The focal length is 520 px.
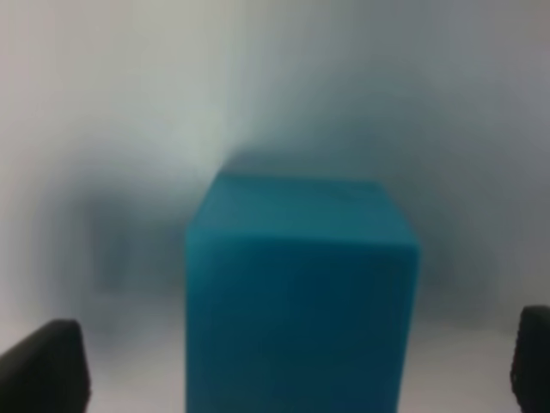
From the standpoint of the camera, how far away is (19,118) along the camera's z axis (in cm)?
13.0

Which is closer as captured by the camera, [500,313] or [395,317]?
[395,317]

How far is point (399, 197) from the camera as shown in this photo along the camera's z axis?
134mm

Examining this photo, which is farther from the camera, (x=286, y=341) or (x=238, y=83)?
(x=238, y=83)

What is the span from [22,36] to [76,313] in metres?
0.07

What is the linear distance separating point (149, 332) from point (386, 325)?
73 millimetres

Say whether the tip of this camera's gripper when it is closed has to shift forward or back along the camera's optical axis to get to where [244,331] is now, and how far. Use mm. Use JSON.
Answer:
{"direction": "back", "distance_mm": 22}

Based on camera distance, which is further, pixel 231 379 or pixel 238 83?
pixel 238 83

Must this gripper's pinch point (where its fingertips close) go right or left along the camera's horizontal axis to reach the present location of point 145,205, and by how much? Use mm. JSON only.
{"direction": "left", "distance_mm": 36}

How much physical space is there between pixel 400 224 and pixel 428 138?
3.3cm

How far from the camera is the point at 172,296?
0.14 meters

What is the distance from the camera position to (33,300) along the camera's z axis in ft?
0.47

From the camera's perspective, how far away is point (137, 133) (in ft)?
0.43

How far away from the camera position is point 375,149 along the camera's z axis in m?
0.13

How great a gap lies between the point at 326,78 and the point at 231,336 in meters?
0.07

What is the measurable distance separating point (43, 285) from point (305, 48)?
0.09 m

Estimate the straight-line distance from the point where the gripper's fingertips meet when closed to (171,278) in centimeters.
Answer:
3.8

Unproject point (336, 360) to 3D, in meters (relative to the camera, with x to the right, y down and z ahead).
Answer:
(0.011, 0.029, 0.100)

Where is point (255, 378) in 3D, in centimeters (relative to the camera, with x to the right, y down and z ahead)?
(-0.4, 3.3, 10.1)

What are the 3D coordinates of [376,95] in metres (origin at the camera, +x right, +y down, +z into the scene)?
(0.024, -0.027, 0.127)

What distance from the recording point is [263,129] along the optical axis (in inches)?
5.10

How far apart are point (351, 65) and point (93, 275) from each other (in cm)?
8.6

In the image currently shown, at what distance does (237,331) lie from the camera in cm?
9.8

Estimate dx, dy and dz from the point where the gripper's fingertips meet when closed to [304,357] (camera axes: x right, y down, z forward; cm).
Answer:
(0.3, -0.1, -2.0)

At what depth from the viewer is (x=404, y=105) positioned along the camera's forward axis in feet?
0.42
